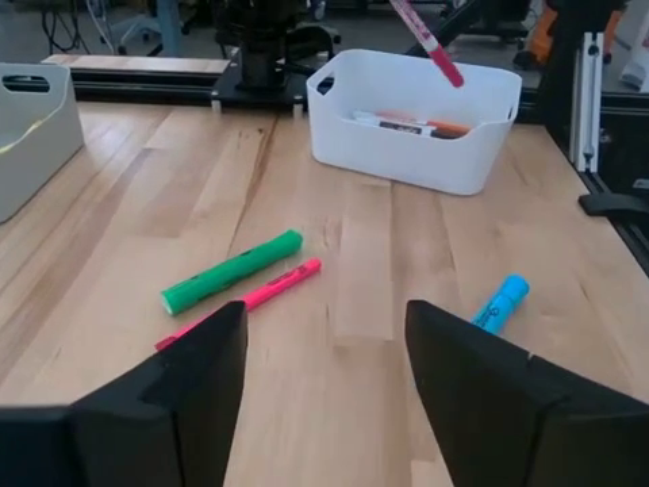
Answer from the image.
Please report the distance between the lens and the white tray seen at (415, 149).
16.7 inches.
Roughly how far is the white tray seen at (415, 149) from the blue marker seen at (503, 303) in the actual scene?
7.0 inches.
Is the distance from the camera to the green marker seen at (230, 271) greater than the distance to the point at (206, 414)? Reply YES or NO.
YES.
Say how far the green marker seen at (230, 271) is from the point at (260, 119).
11.3 inches.
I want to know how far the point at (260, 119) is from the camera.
21.6 inches.
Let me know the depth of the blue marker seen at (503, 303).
12.2 inches.
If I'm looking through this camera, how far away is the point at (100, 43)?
74.2 inches.
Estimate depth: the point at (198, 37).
96.5 inches.
